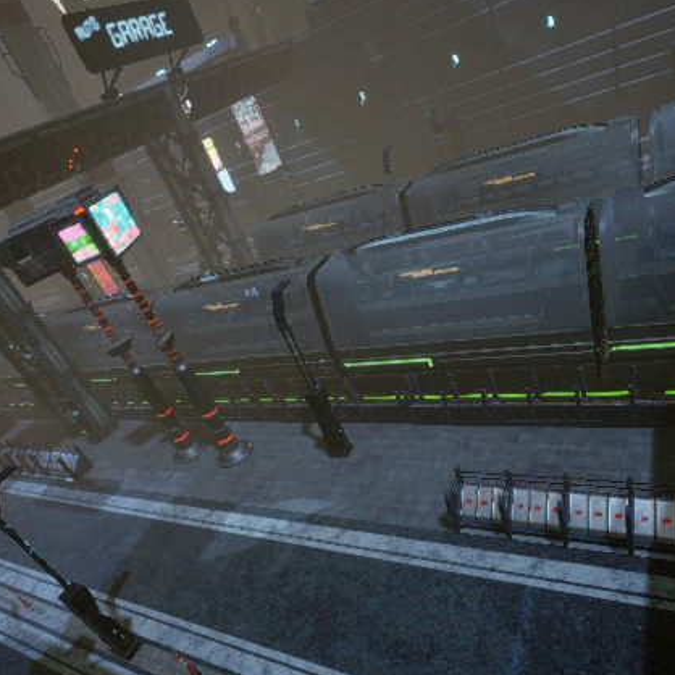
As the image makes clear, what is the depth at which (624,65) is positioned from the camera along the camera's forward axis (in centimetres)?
3088

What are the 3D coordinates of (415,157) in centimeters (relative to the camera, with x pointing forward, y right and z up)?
(3840, 549, 1232)

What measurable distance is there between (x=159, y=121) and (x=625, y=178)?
2390 centimetres

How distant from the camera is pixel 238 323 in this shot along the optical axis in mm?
19762

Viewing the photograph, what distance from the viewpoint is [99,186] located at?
116 ft

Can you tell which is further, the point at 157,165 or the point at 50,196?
the point at 50,196

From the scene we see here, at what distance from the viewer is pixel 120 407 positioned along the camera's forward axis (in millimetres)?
24114

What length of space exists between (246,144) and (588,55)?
2433cm

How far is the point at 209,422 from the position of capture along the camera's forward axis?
1751cm

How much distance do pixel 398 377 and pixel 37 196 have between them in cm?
5611

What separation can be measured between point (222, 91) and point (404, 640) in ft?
101

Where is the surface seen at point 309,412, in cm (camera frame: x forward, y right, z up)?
(1824, -101, -277)

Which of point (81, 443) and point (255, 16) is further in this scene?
point (255, 16)

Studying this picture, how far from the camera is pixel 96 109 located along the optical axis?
996 inches

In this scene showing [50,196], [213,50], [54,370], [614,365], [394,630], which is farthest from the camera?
[50,196]

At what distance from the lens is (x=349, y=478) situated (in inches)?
593

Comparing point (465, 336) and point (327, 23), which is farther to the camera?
point (327, 23)

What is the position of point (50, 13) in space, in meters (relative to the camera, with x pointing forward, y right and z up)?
(76.34, -39.08, 43.30)

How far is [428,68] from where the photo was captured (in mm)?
35360

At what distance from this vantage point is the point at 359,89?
37.9 meters

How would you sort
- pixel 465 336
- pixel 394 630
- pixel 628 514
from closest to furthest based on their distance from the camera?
pixel 628 514 < pixel 394 630 < pixel 465 336

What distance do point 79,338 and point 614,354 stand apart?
2395 cm

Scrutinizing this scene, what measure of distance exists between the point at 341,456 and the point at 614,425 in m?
7.67
